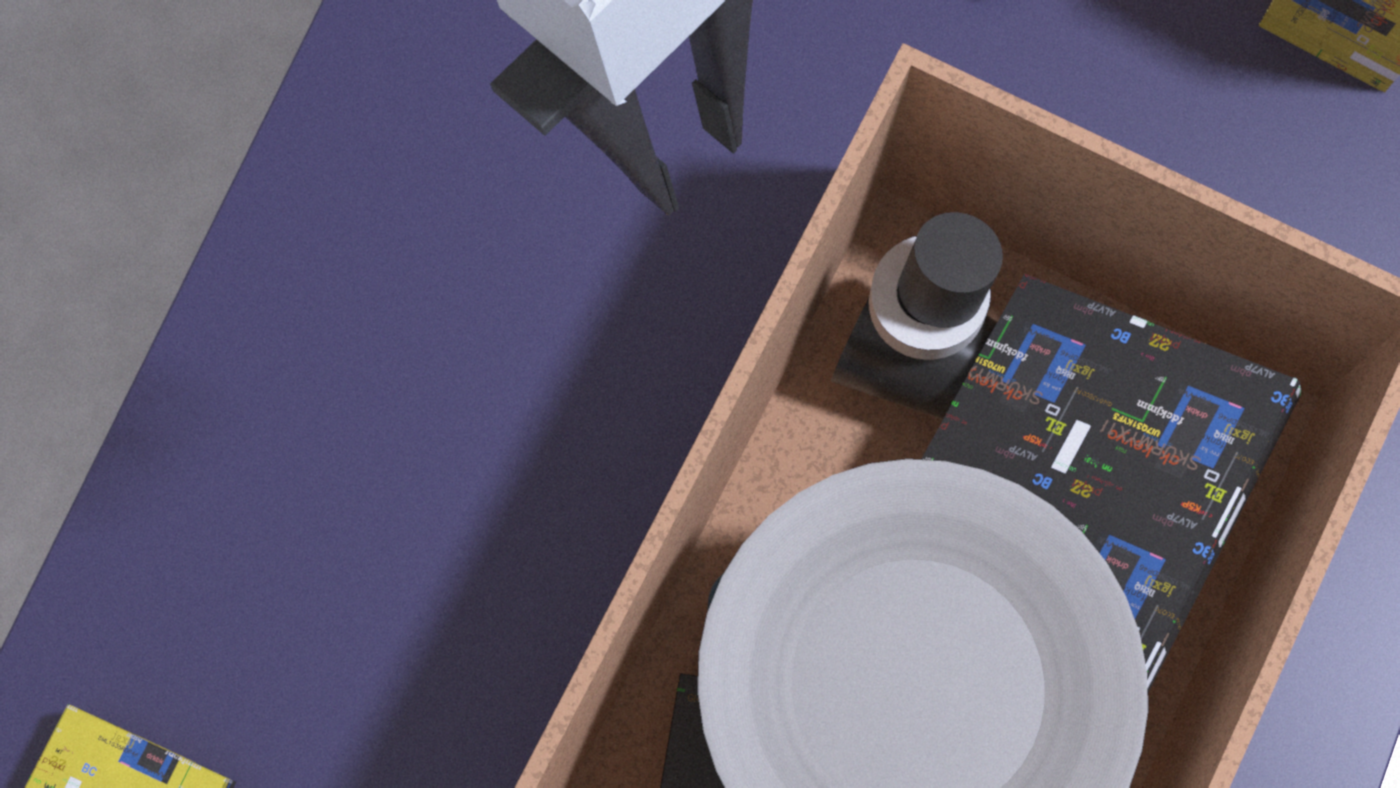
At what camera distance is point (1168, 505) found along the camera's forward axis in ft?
3.33

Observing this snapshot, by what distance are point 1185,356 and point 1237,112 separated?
19.5 cm

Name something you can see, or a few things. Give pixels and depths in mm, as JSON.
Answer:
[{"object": "cylinder", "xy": [950, 270], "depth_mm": 1014}]

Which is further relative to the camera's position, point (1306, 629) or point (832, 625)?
point (1306, 629)

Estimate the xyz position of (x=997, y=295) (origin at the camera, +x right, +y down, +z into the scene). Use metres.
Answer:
(0.151, -0.050, 1.150)

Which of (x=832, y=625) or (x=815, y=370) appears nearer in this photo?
(x=832, y=625)

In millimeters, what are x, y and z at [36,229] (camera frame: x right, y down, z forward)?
(-565, -140, 1932)

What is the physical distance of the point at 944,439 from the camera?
1.06 metres

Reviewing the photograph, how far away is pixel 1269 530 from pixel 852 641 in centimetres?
23.6

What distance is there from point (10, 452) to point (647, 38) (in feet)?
4.54

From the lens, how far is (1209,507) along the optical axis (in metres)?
1.01

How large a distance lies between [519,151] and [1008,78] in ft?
0.84

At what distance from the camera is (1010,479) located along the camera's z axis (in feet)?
3.41

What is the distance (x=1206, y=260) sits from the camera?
1044 mm

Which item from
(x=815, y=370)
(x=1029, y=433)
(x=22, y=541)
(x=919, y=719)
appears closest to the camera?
(x=919, y=719)

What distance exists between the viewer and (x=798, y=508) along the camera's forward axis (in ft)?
3.23

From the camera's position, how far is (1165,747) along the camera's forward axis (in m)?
1.08

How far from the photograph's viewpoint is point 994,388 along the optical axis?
3.481 ft
